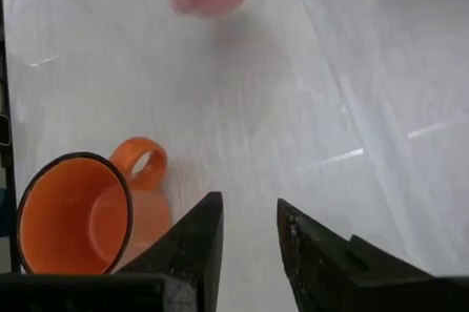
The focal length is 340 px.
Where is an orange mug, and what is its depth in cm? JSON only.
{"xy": [95, 211], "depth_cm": 35.8}
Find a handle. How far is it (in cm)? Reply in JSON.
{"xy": [137, 147], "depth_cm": 29.5}
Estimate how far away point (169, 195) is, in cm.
35.8
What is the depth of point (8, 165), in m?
0.44
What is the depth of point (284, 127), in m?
0.34
